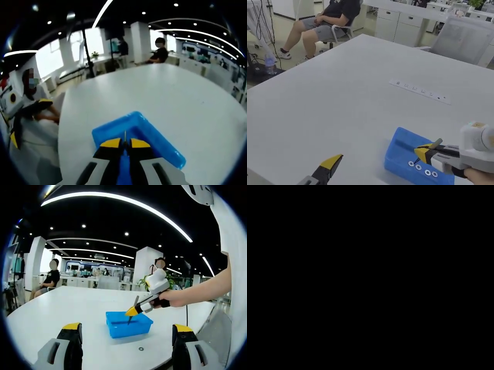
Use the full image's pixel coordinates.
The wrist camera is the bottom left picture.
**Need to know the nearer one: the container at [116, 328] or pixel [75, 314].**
the container at [116, 328]

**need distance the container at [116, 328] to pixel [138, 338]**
9.7 centimeters

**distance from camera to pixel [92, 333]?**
23.5 centimeters

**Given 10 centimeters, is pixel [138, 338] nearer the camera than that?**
no

